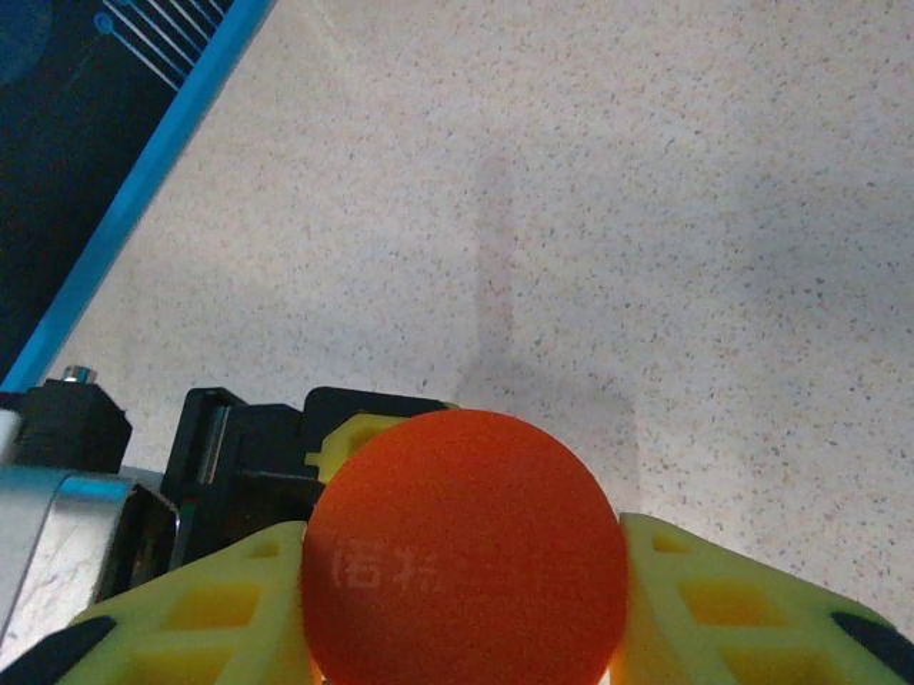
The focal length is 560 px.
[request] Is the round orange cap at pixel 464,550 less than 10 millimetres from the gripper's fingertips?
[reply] No
